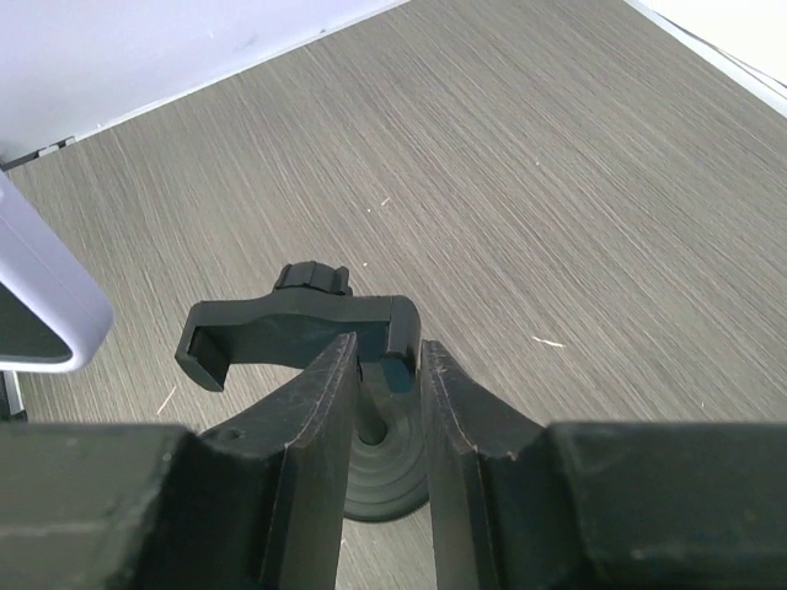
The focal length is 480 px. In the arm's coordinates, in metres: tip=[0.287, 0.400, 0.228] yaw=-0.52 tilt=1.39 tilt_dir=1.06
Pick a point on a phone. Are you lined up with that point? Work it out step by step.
Phone: pixel (42, 301)
Going straight down, the gripper lands at: (386, 352)
Gap right in the image: about -0.049 m
Gap up in the image: about -0.023 m (measured parallel to the ground, though from here the point appears above the landing spot)
Image right, in the arm's axes = (cos(yaw), sin(yaw)) = (cos(-0.52), sin(-0.52)) = (0.868, -0.497)
Image up, in the arm's axes = (-sin(yaw), cos(yaw)) = (0.497, 0.868)
Move = gap right * image right + gap up * image up = -0.049 * (0.868, -0.497) + (-0.023) * (0.497, 0.868) = (-0.054, 0.004) m
Goal = tip + move = (0.287, 0.400) + (-0.054, 0.004) = (0.233, 0.404) m
Length of the move = sqrt((-0.054)^2 + 0.004^2) = 0.054 m
Lined up (within 0.02 m)? 0.054 >= 0.02, so no
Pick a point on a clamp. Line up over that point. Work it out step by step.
Clamp: pixel (278, 332)
Going straight down, the gripper lands at: (386, 352)
Gap right in the image: about -0.036 m
Gap up in the image: about 0.008 m
Image right, in the arm's axes = (cos(yaw), sin(yaw)) = (cos(-0.52), sin(-0.52)) = (0.868, -0.497)
Image up, in the arm's axes = (-sin(yaw), cos(yaw)) = (0.497, 0.868)
Move = gap right * image right + gap up * image up = -0.036 * (0.868, -0.497) + 0.008 * (0.497, 0.868) = (-0.027, 0.025) m
Goal = tip + move = (0.287, 0.400) + (-0.027, 0.025) = (0.260, 0.425) m
Length of the move = sqrt((-0.027)^2 + 0.025^2) = 0.037 m
Already lined up (within 0.02 m)? 0.037 >= 0.02, so no
